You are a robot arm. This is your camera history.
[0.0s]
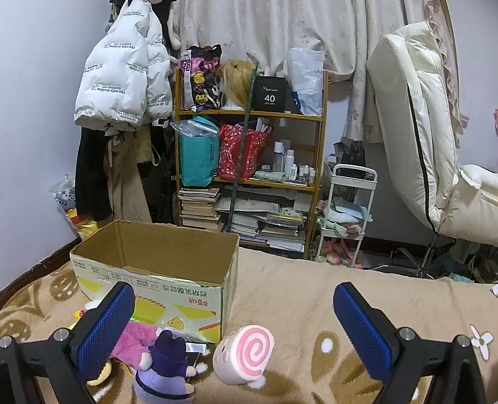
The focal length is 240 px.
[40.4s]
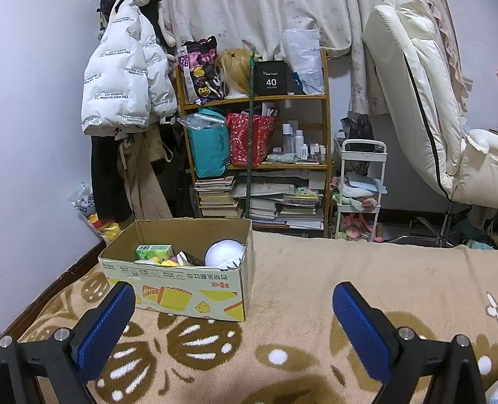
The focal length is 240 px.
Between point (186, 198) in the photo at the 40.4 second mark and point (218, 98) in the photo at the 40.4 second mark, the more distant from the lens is point (186, 198) in the photo at the 40.4 second mark.
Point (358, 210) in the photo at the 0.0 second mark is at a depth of 1.021 metres.
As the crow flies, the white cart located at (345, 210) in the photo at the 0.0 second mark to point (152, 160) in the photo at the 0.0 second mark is 0.978 metres.
